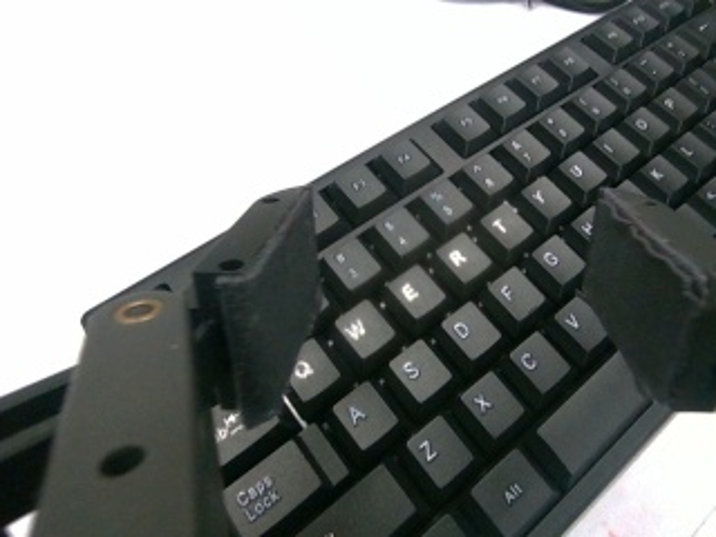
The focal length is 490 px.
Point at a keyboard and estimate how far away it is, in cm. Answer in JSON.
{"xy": [464, 419], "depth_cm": 13.1}
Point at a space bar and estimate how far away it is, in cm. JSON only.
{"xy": [607, 403], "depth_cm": 13.5}
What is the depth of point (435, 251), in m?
0.15
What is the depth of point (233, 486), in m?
0.12
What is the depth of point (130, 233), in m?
0.17
